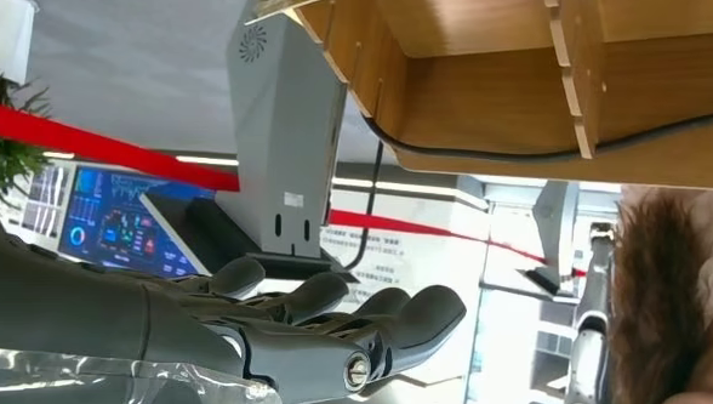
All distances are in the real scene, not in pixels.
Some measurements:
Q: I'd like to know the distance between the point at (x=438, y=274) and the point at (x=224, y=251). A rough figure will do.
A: Approx. 461cm.
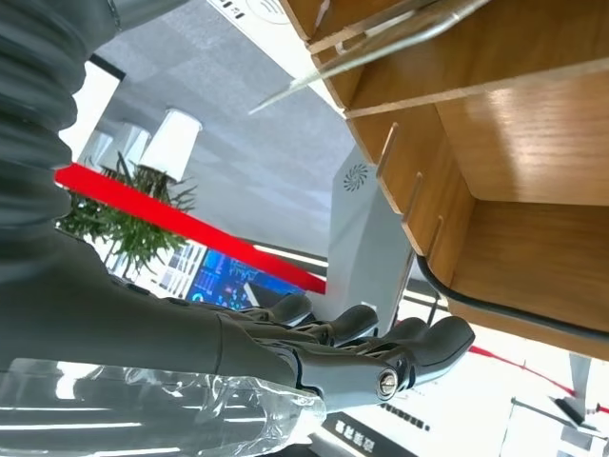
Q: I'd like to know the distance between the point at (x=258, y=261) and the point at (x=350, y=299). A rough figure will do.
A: Approx. 26cm.
